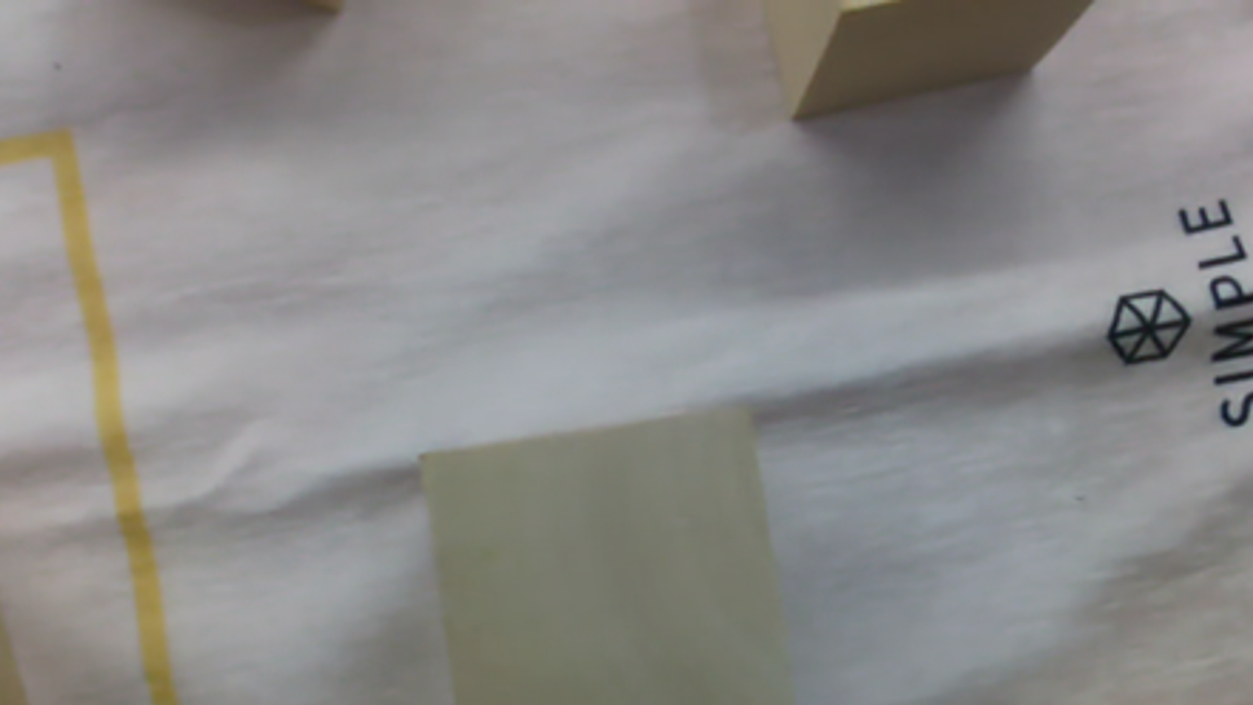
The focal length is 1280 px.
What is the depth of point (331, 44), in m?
0.286
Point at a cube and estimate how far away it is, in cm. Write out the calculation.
Position in the image: (600, 524)
Opposite edges: (444, 618), (773, 569)
Span in pixels = √((773 - 444)² + (618 - 569)²) = 333 px
True span ≈ 5.8 cm
Depth = focal length × true span / span in pixels = 1280 × 5.8 / 333 = 22.3 cm
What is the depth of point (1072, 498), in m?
0.291
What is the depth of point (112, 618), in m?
0.276
